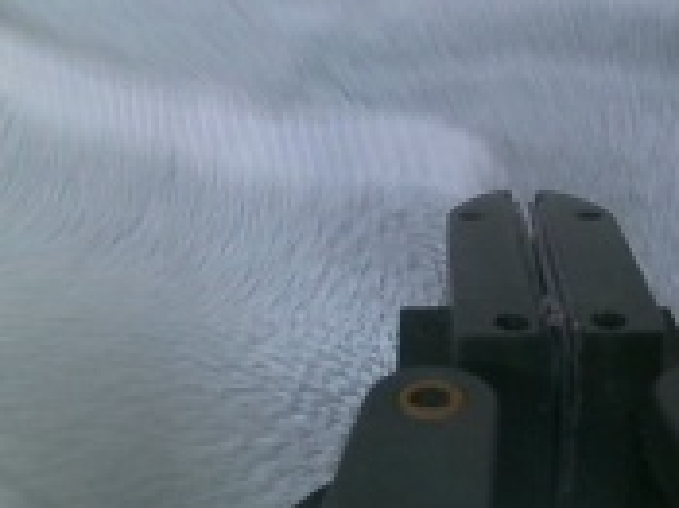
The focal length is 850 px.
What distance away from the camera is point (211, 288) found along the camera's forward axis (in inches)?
6.94

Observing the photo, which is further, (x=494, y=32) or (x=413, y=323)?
(x=494, y=32)

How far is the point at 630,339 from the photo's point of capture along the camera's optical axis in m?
0.077

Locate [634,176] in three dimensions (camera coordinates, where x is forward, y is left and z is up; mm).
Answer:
(157, -57, 15)

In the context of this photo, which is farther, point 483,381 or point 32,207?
point 32,207

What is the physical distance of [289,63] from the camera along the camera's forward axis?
20.9 cm

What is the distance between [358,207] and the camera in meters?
0.168

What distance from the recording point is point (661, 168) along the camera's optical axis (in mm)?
155

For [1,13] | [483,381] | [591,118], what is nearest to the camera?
[483,381]

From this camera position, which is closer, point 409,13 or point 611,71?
point 611,71

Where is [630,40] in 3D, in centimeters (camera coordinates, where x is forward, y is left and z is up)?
(16.8, -6.1, 4.5)

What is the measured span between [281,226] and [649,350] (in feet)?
0.350

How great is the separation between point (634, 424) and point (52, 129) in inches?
6.83

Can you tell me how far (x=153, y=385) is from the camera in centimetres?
17.2

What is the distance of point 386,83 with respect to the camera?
0.194m

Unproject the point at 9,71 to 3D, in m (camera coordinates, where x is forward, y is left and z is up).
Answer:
(0.229, 0.084, 0.048)

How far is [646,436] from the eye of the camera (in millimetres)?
71

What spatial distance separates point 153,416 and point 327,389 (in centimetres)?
3.9

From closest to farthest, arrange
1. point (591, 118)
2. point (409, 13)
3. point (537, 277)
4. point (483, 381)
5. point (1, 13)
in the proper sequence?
point (483, 381)
point (537, 277)
point (591, 118)
point (409, 13)
point (1, 13)

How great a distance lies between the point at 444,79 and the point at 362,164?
0.103 ft

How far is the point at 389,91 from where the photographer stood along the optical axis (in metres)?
0.192

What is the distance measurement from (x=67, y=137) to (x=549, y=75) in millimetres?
115

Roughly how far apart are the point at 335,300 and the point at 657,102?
0.245 ft
